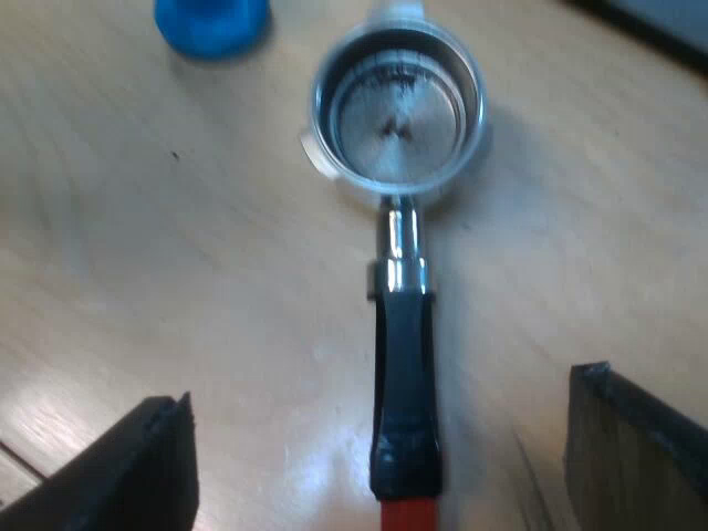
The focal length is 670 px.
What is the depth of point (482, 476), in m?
0.259
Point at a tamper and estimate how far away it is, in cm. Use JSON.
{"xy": [210, 23], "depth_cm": 29.0}
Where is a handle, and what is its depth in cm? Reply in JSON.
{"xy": [404, 387], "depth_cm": 23.9}
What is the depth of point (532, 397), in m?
0.264
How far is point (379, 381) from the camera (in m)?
0.240
